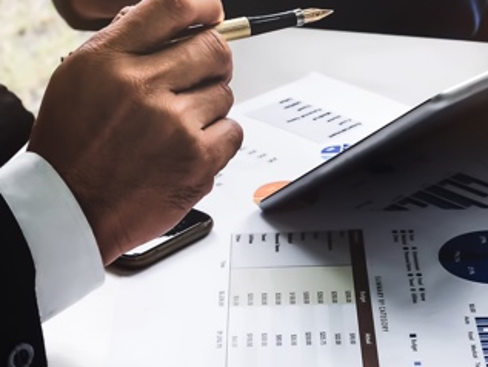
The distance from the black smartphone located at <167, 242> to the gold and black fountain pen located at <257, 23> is 13 cm.
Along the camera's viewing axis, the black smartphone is 86 cm out.
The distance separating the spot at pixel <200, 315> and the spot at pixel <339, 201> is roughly 13 cm.
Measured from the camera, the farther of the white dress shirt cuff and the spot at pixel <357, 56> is the spot at pixel <357, 56>.
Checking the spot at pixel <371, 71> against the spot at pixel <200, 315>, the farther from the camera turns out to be the spot at pixel <371, 71>.
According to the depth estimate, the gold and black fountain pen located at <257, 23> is 87 cm from the camera.
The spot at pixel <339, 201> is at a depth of 91 cm.
